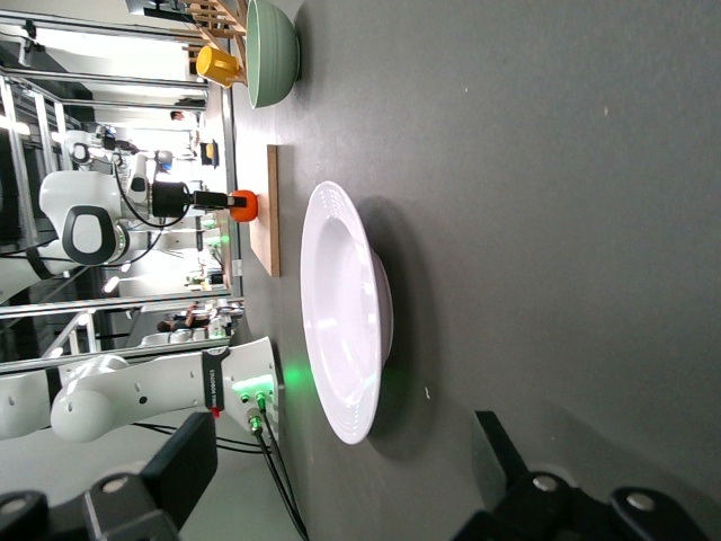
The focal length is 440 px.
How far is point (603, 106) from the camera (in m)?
0.156
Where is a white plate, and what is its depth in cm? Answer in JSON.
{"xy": [344, 282], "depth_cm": 40.5}
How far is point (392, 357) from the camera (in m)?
0.340
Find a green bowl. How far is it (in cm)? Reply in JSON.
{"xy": [272, 40], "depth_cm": 51.7}
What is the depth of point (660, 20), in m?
0.136
